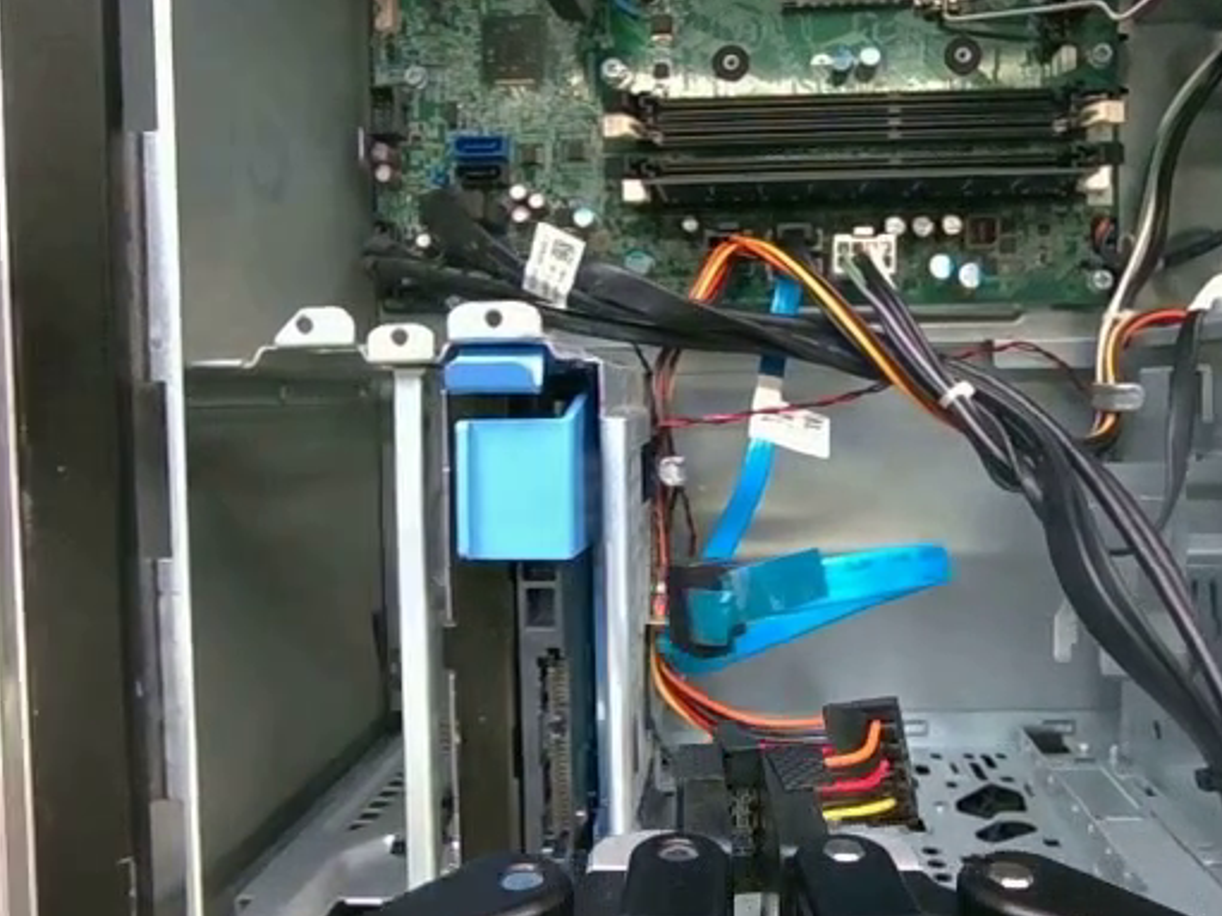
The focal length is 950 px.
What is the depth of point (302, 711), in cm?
25.6
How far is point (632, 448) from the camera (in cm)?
20.0
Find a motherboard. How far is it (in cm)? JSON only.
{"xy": [697, 44], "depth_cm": 30.9}
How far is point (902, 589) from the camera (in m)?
0.207
